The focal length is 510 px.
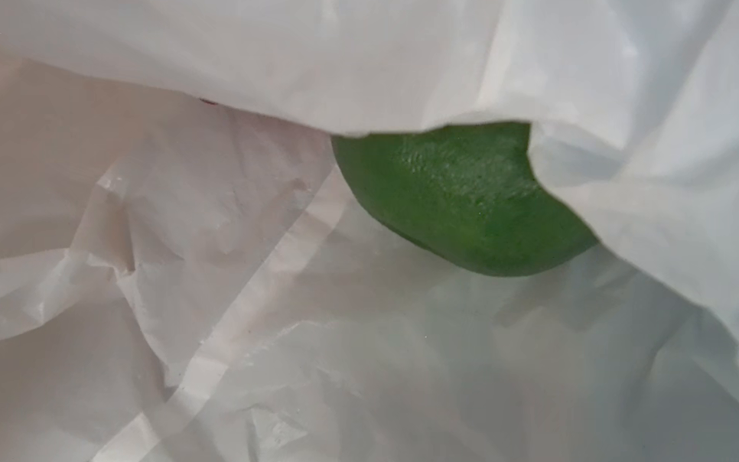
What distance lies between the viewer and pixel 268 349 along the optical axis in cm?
18.4

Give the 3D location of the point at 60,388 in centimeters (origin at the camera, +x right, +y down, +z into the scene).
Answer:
(-12.2, 5.8, 19.8)

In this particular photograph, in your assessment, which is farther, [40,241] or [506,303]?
[40,241]

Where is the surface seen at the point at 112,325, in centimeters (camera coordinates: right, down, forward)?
(-10.1, 3.5, 20.0)

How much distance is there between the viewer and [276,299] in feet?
0.615

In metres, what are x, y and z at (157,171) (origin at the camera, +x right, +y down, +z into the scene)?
(-0.086, -0.021, 0.213)

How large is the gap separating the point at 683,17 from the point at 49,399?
22.8 cm

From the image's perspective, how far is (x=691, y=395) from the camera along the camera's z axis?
150mm

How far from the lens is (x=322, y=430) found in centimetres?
17.2

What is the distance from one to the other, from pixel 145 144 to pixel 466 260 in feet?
0.471

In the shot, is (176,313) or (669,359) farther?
(176,313)

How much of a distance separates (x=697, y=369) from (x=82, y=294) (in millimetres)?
222

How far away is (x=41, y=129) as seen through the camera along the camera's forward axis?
0.232m

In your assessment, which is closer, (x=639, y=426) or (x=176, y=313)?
(x=639, y=426)

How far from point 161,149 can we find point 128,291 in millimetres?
55

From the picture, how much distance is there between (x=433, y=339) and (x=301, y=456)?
5.9 cm

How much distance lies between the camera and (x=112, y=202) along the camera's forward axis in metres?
0.214

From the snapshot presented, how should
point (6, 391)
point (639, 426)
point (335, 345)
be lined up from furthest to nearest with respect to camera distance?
point (6, 391)
point (335, 345)
point (639, 426)

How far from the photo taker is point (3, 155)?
0.233m

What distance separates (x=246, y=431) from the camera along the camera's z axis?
0.178 m

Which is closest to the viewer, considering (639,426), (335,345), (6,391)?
(639,426)

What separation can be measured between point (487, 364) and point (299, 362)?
0.215 ft

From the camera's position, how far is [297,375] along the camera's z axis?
17.9cm
